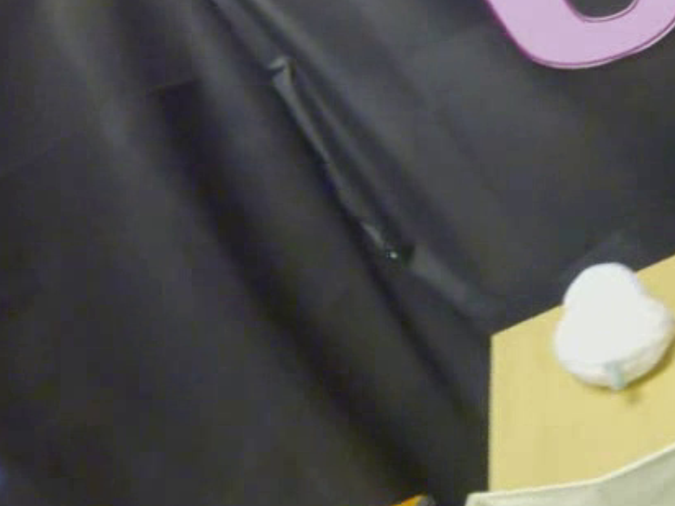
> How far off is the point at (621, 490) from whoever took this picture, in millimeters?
297 millimeters, roughly.
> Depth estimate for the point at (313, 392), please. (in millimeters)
725 millimeters, roughly.
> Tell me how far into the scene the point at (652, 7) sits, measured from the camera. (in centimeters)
It's 61.9 centimeters away.
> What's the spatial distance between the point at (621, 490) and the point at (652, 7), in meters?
Just about 0.741 meters.
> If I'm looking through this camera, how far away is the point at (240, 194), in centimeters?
That's 77.8 centimeters.
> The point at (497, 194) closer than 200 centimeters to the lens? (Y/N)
Y
